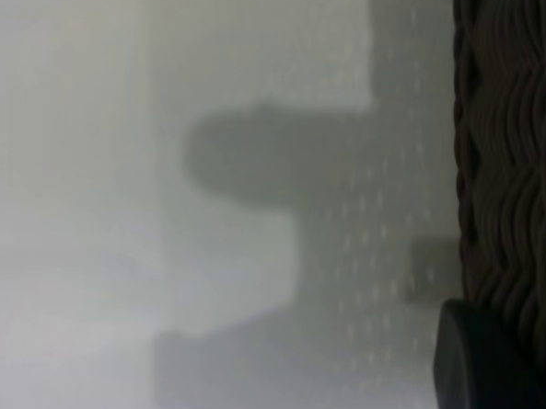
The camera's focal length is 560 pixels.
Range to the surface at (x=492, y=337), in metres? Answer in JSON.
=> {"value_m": 0.106}
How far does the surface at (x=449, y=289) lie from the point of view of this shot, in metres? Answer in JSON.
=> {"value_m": 0.183}
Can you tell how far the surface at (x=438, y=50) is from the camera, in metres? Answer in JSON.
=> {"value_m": 0.181}
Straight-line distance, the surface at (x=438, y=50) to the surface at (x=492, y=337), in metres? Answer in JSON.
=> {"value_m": 0.106}
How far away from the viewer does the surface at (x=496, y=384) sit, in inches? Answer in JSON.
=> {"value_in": 3.6}
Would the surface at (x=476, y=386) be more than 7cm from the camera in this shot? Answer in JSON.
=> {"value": true}
